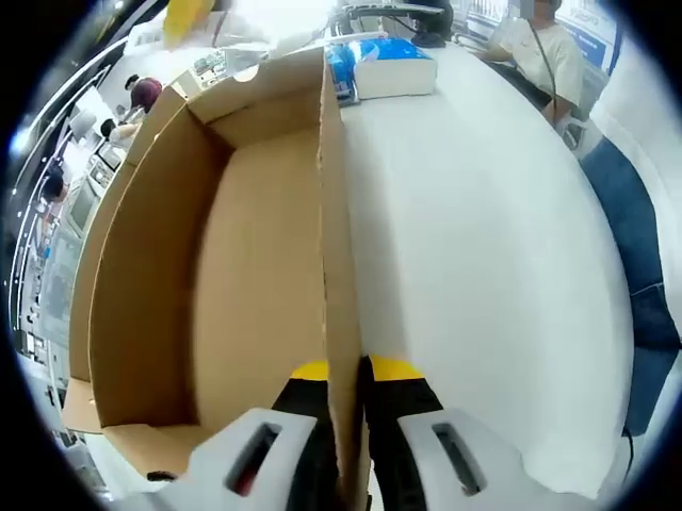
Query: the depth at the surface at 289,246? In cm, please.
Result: The camera is 15.2 cm from the surface at 289,246.
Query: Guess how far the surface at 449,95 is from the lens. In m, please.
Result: Around 0.219 m.
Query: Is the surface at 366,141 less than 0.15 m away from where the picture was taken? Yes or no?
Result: No
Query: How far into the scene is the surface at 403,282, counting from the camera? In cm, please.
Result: 14.0 cm or so.
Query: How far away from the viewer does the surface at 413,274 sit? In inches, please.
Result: That's 5.5 in.
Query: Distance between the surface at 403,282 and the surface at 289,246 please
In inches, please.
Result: My estimate is 3.2 in.
